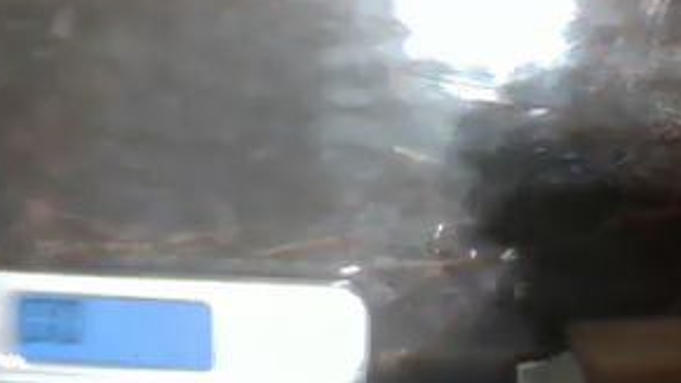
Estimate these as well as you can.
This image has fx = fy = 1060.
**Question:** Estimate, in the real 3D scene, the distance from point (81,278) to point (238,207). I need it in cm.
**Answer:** about 3.5 centimeters

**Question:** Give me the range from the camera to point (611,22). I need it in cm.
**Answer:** about 22.0 centimeters

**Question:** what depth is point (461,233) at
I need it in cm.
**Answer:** about 23.1 centimeters

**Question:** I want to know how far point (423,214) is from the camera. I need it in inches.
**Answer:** about 9.1 inches

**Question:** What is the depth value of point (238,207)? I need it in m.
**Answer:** about 0.237 meters

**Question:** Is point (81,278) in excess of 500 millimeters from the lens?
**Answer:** no

